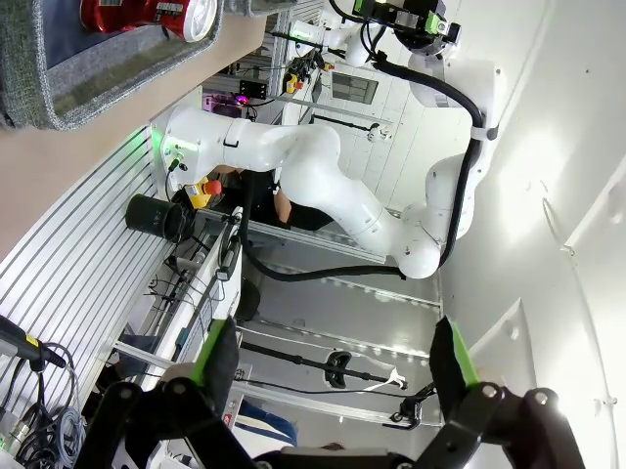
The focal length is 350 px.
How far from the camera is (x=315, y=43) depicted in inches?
63.52

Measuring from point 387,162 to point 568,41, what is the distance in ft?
7.394

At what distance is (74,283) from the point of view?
533 mm

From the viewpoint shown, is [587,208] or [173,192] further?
[587,208]

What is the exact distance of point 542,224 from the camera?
2274mm

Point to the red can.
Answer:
(148, 13)

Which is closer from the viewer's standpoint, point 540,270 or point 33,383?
point 33,383

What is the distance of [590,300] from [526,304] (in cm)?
64.2

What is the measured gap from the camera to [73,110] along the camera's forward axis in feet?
0.686

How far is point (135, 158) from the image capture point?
0.651 meters

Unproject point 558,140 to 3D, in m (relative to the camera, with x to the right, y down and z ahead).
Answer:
(1.828, -0.754, 2.205)

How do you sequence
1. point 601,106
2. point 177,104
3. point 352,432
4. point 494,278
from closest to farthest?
1. point 177,104
2. point 601,106
3. point 352,432
4. point 494,278

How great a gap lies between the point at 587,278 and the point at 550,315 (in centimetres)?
38.1

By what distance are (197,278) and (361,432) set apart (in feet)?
7.208

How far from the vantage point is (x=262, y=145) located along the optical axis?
74.8 cm

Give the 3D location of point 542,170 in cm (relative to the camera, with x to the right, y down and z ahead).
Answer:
(175.6, -53.7, 236.8)

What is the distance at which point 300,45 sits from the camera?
1.654 m

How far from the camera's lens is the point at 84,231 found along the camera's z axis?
0.537m
